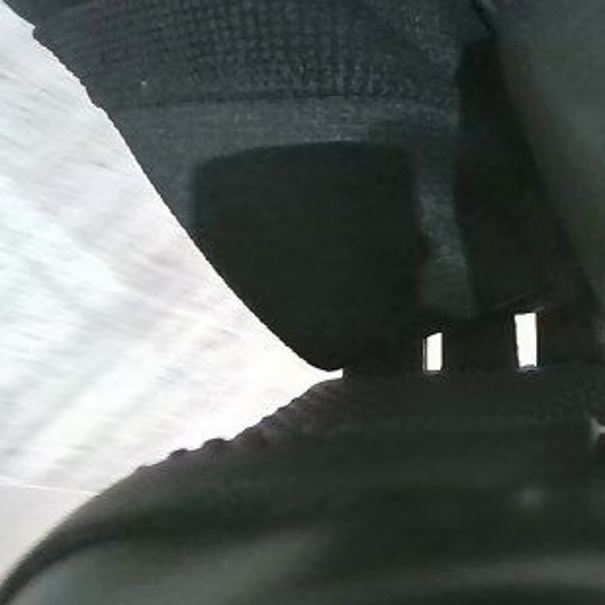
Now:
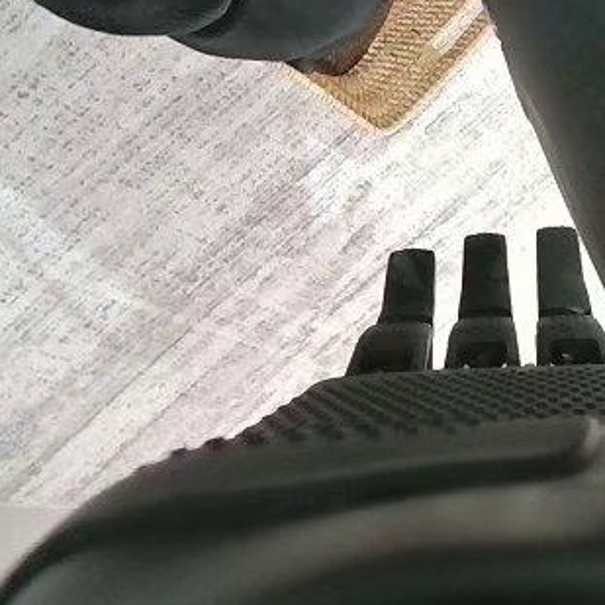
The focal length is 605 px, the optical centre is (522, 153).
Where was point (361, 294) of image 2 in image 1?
hidden
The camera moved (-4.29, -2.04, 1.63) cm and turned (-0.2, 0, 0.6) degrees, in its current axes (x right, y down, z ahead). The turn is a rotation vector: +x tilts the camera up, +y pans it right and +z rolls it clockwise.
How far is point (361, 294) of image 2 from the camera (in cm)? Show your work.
Match in image 1: hidden, so can't triangulate
Depth ≈ 124.4 cm
